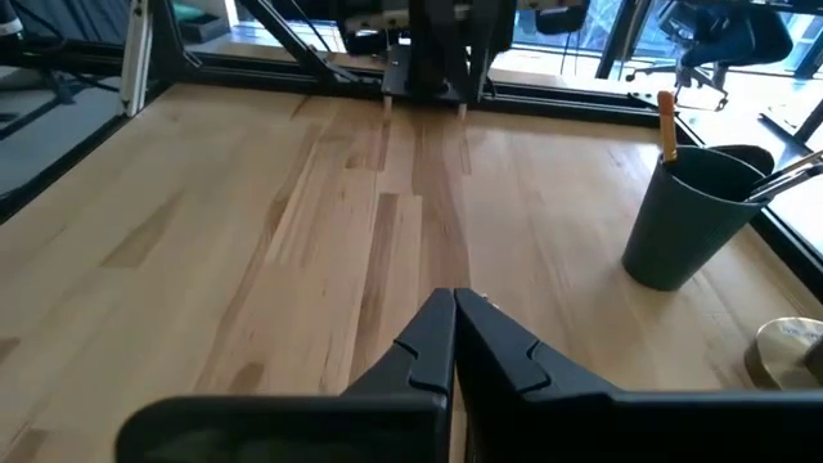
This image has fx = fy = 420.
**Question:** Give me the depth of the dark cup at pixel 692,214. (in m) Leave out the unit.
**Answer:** 0.305

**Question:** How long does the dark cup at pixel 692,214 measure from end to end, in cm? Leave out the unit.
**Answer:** 11.9

